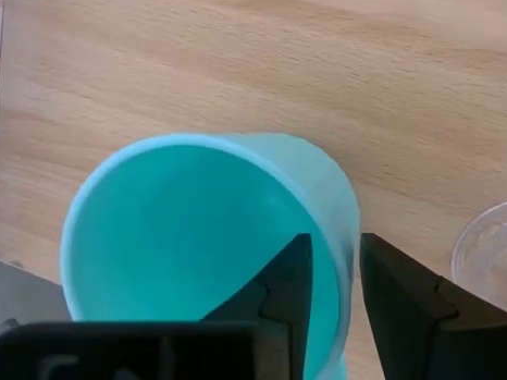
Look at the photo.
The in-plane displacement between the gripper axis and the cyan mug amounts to 7 centimetres to the left and 2 centimetres down.
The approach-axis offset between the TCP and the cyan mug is 2 centimetres.
